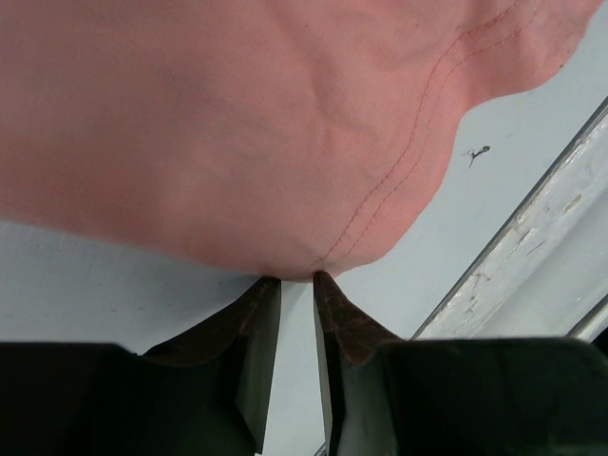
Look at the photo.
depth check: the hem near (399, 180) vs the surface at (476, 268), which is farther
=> the surface at (476, 268)
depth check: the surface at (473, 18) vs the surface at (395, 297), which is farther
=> the surface at (395, 297)
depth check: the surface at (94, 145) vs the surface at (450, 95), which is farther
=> the surface at (450, 95)
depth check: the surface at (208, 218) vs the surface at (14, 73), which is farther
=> the surface at (208, 218)
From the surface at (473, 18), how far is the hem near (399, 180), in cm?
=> 5.2cm
